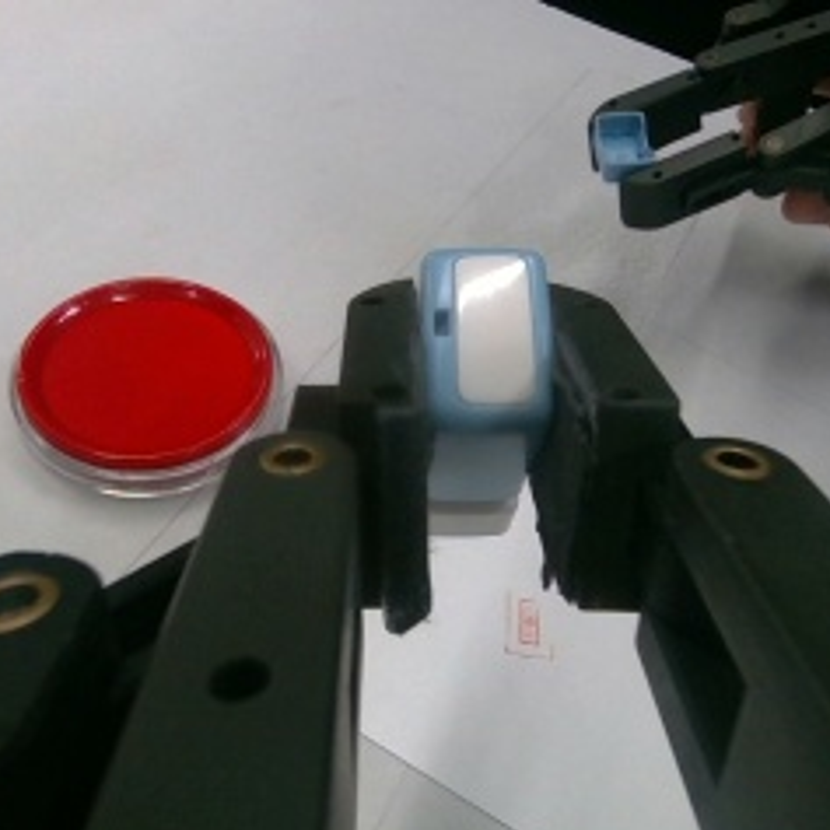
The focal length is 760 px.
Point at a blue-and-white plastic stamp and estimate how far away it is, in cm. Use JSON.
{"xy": [485, 285], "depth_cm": 10.1}
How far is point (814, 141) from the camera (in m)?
0.232
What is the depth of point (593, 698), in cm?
20.8
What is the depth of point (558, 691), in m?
0.207
